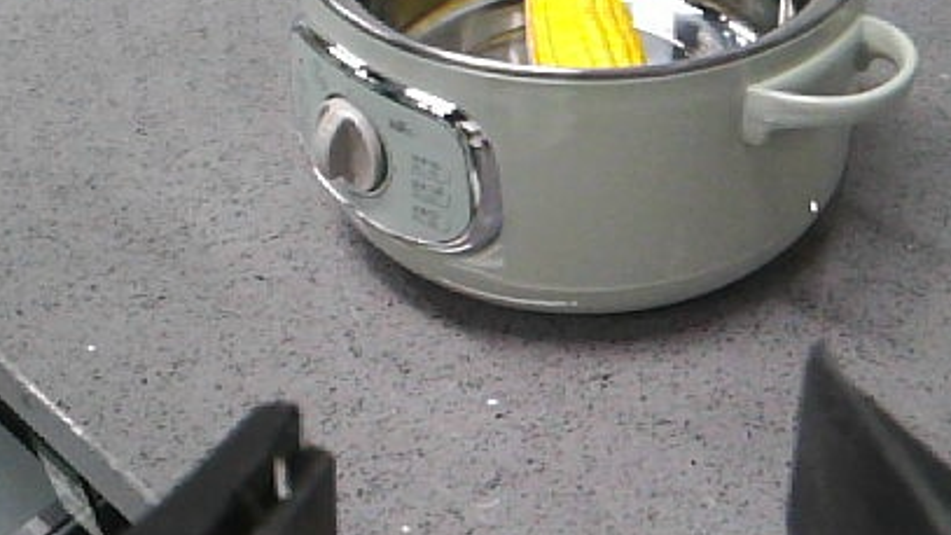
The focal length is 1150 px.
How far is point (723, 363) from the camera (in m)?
0.464
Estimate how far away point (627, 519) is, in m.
0.408
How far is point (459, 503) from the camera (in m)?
0.415
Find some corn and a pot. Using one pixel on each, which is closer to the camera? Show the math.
Corn: at (578, 24), depth ≈ 49.4 cm
Pot: at (594, 190), depth ≈ 41.6 cm
Comparison: 41.6 < 49.4
Closer: pot
